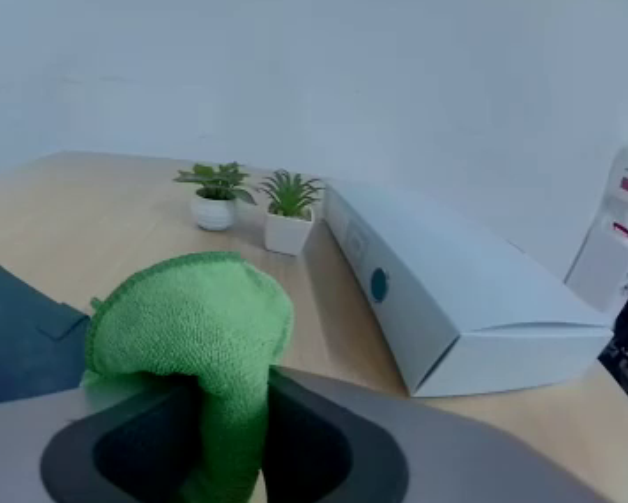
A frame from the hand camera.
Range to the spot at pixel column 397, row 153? 795 mm
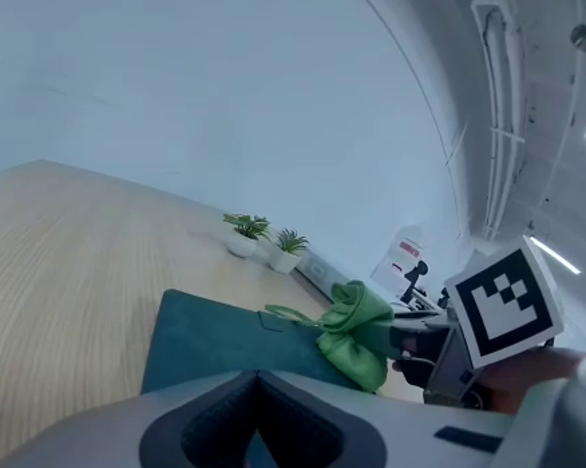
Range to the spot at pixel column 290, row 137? 886 mm
